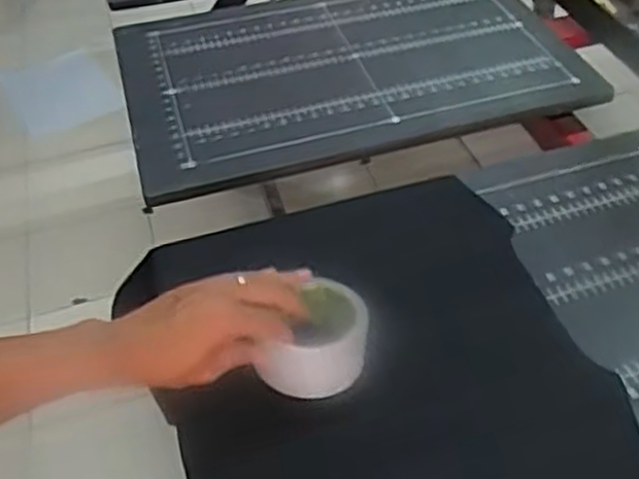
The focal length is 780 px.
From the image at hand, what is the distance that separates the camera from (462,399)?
2.237 feet

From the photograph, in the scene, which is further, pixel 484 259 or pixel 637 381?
pixel 484 259

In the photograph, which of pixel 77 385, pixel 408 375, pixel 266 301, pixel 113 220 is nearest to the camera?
pixel 77 385

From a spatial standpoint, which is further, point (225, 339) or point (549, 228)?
point (549, 228)

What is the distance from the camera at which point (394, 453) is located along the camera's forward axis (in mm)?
653

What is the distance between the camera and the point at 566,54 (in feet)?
3.332

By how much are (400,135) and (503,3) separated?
1.217ft

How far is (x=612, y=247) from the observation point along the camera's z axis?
29.71 inches

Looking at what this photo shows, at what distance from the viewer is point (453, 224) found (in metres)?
0.799

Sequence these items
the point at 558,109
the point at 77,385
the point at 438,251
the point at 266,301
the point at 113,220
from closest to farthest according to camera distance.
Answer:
the point at 77,385 < the point at 266,301 < the point at 438,251 < the point at 558,109 < the point at 113,220

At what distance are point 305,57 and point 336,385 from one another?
1.745ft

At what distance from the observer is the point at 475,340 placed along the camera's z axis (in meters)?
0.720

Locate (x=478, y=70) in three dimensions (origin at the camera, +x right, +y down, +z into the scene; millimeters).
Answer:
(210, -221, 986)

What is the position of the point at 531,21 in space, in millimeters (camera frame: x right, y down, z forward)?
(308, -317, 1080)

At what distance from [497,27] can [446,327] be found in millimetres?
529

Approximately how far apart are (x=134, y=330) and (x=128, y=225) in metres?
1.439

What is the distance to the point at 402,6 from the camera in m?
1.101

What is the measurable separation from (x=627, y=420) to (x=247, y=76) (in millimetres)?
622

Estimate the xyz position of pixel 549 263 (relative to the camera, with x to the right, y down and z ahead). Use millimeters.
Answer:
(228, 23, 753)

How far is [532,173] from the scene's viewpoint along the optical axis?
33.43 inches

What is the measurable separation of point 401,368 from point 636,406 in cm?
20.1

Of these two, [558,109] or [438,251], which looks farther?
[558,109]

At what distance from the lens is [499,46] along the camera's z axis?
102.4 centimetres
